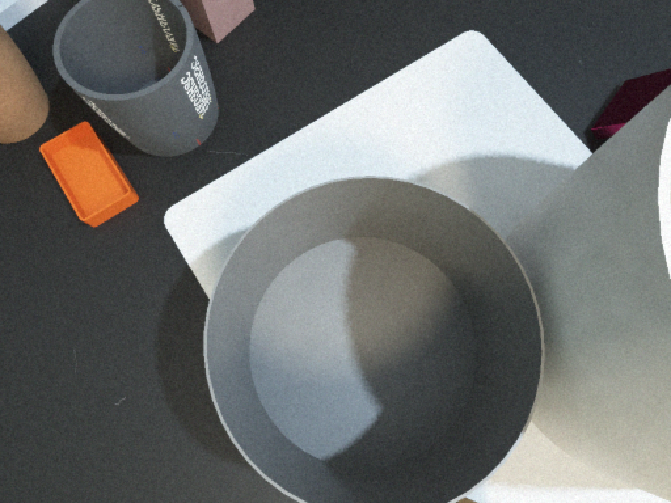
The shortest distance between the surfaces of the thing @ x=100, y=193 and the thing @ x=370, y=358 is 0.14 m.
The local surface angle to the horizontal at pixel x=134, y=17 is 88 degrees.
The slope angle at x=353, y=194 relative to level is 90 degrees.
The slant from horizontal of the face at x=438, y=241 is 89 degrees.
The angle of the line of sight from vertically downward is 16 degrees.
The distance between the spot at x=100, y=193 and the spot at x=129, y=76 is 0.11 m.
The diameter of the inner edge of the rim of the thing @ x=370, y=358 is 0.18 m.
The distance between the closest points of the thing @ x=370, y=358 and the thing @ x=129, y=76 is 0.13 m.
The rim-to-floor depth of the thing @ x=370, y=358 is 0.11 m.
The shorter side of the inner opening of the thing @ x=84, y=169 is 0.04 m.
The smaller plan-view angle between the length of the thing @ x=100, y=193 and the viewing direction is 34 degrees.
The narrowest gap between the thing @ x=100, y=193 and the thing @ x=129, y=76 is 0.02 m.
